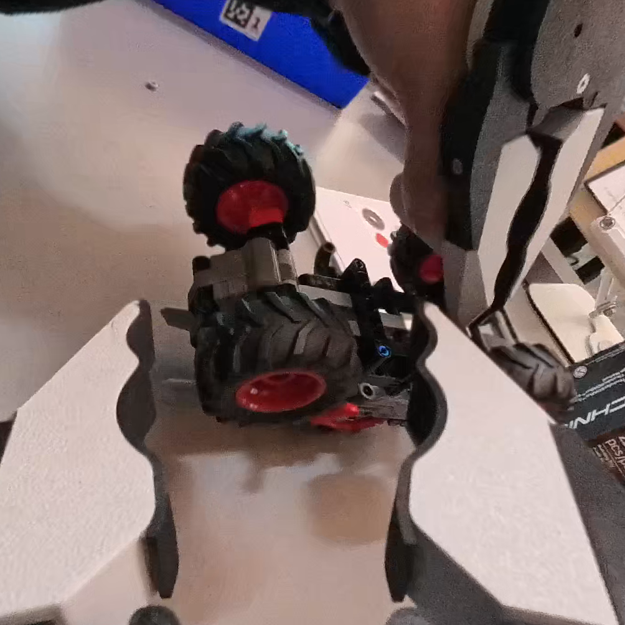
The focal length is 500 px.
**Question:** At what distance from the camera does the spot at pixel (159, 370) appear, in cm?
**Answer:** 24.0cm.

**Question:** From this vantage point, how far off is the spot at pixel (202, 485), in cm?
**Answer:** 21.7cm.

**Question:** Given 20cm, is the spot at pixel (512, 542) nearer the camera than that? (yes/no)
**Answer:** Yes.

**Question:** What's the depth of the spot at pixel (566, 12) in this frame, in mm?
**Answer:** 151mm.

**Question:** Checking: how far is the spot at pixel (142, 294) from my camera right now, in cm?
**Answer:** 26.1cm.

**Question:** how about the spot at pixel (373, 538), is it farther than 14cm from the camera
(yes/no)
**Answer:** Yes.

